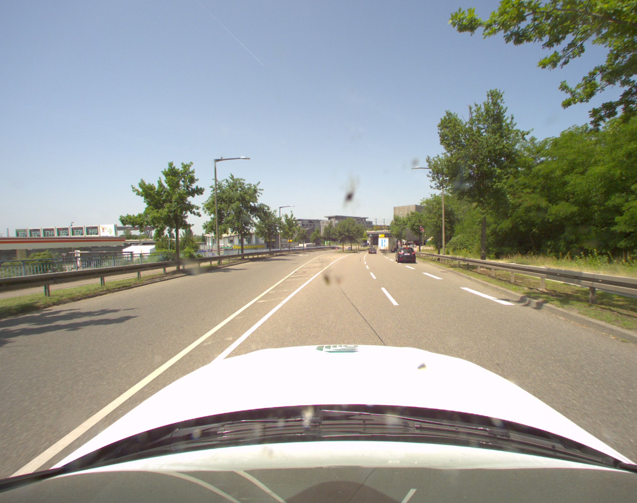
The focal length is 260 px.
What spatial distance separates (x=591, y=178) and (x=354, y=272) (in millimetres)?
15379

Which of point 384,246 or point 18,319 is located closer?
point 18,319

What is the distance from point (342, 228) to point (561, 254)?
4886cm

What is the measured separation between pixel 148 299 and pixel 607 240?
2447 cm

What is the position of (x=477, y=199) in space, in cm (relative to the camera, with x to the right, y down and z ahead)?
(848, -271, 1332)

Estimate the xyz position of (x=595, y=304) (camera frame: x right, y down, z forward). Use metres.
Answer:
(6.15, 1.17, 5.42)

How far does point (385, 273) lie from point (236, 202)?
57.3 ft

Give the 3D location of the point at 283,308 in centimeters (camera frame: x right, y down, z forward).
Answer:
(-87, 144, 667)

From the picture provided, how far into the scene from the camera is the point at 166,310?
6.79m

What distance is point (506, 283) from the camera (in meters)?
9.16

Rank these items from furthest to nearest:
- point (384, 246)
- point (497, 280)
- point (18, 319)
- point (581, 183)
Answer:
point (384, 246)
point (581, 183)
point (497, 280)
point (18, 319)

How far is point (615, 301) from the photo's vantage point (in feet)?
19.2

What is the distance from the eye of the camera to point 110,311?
676 cm

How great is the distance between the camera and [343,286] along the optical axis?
10.4 m

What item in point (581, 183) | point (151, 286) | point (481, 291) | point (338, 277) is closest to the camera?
point (481, 291)

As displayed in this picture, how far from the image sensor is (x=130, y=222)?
13525 millimetres

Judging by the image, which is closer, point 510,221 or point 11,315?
point 11,315

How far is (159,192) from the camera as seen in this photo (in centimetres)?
1568

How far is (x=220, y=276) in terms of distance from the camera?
1453 centimetres

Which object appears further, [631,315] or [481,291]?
[481,291]

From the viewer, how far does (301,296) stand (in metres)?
8.31

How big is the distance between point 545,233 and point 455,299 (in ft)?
78.7

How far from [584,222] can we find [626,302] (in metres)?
17.1
